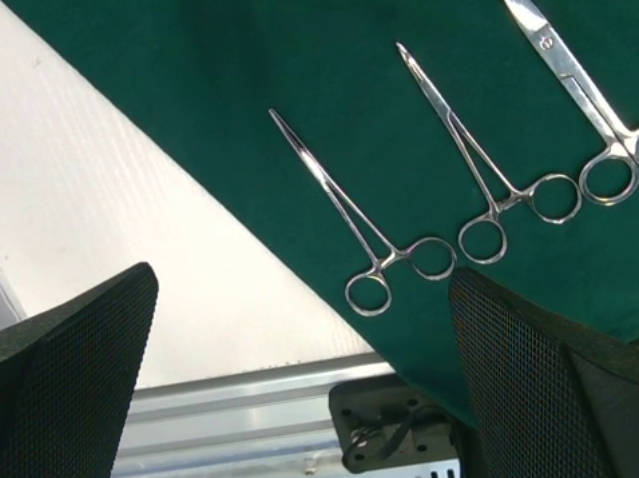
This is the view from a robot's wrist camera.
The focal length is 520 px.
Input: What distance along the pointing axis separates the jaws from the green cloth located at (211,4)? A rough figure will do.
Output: About 131 millimetres
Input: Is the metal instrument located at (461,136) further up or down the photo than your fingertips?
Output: Up
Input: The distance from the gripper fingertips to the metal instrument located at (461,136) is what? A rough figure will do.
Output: About 134 millimetres
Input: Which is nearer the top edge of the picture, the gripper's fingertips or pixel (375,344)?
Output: The gripper's fingertips
